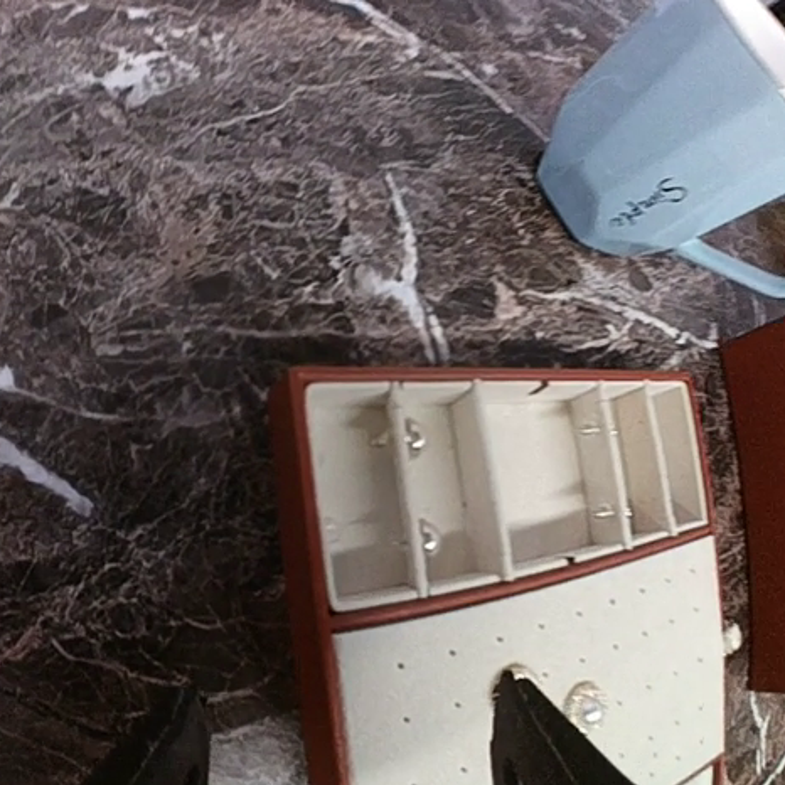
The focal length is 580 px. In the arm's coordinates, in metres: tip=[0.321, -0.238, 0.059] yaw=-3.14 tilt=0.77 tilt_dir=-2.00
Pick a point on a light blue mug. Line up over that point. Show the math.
Light blue mug: pixel (701, 122)
Spot straight below the gripper: (280, 669)
Gap right in the image ≈ 0.103 m
Gap up in the image ≈ 0.146 m
Image right, in the arm's axes = (cos(yaw), sin(yaw)) = (cos(-3.14), sin(-3.14)) = (-1.000, -0.002)
Image up, in the arm's axes = (-sin(yaw), cos(yaw)) = (0.002, -1.000)
Move = gap right × image right + gap up × image up = 0.103 × (-1.000, -0.002) + 0.146 × (0.002, -1.000) = (-0.103, -0.146) m
New position = tip + move = (0.321, -0.238) + (-0.103, -0.146) = (0.218, -0.384) m
Length of the move = √((-0.103)² + (-0.146)²) = 0.179 m
Lined up to begin with (within 0.02 m)? 0.179 ≥ 0.02, so no
